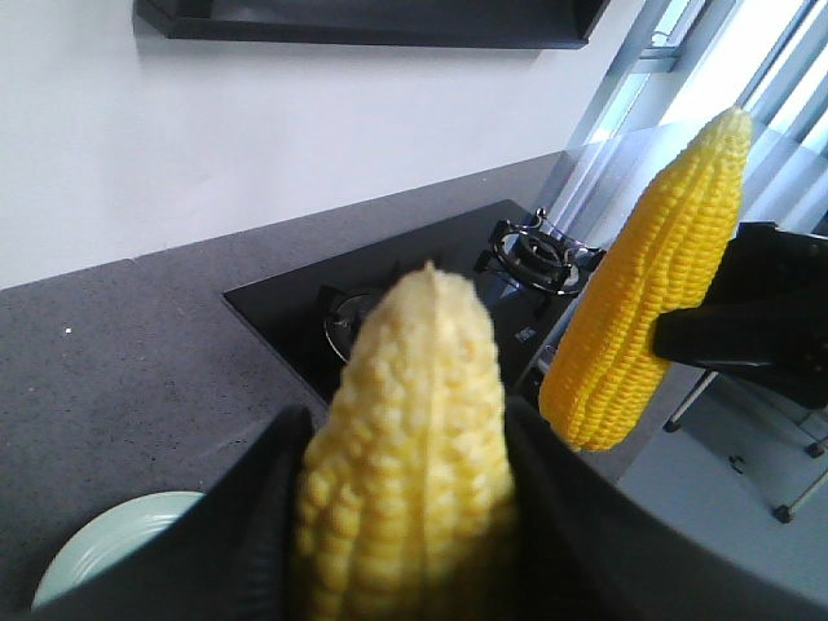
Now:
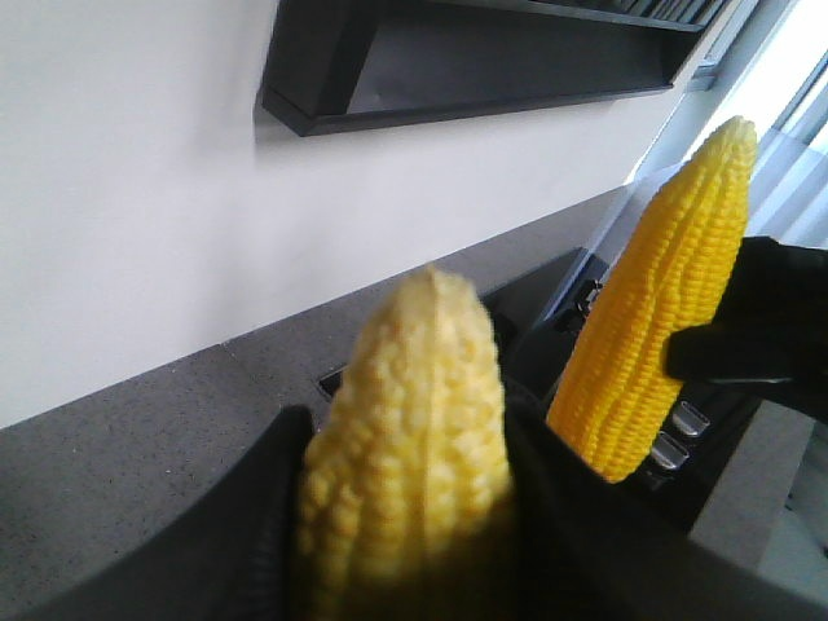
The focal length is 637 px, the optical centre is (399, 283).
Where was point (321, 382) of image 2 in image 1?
[225, 294]
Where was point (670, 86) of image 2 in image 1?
[585, 41]
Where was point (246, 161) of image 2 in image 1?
[131, 69]
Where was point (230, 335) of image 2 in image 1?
[140, 251]
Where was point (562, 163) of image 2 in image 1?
[488, 117]
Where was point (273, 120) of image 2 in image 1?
[154, 31]
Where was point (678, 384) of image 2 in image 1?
moved
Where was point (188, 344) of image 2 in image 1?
[95, 254]
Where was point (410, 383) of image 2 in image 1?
moved
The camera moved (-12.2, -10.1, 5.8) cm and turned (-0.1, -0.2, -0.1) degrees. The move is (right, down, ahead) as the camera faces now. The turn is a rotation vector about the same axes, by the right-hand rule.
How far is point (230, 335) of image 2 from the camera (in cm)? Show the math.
In image 1: (140, 251)
Lens distortion: small
Without the rotation = (140, 251) rotated by (0.1, 0.2, 0.1) degrees = (143, 249)
Shift in x = 143 - 230 = -87 px
Pixels from centre = 143 - 399 = -256 px
Depth = (focal length * move right - pixels from centre * move ahead) / shift = (637 * (-12.2) - (-256) * 5.8) / (-87) = (-7771.4 - (-1484.8)) / (-87) = -6286.6 / (-87) = 72.3 cm
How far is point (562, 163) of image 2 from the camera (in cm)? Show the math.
In image 1: (488, 117)
Lens distortion: small
Without the rotation = (488, 117) rotated by (0.1, 0.2, 0.1) degrees = (491, 116)
Shift in x = 491 - 562 = -71 px
Pixels from centre = 491 - 399 = 92 px
Depth = (focal length * move right - pixels from centre * move ahead) / shift = (637 * (-12.2) - 92 * 5.8) / (-71) = (-7771.4 - 533.6) / (-71) = -8305 / (-71) = 117.0 cm
